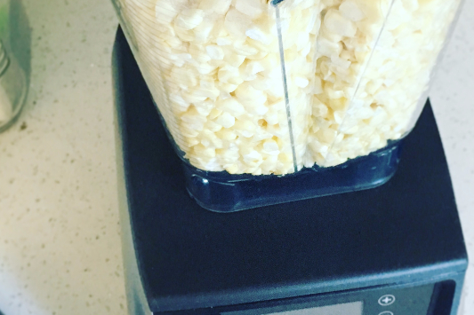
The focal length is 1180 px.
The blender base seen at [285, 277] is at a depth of 64.6 centimeters.
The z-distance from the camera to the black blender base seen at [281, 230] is 67.1 centimeters.
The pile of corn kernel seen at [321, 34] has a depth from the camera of 59.2 centimeters.
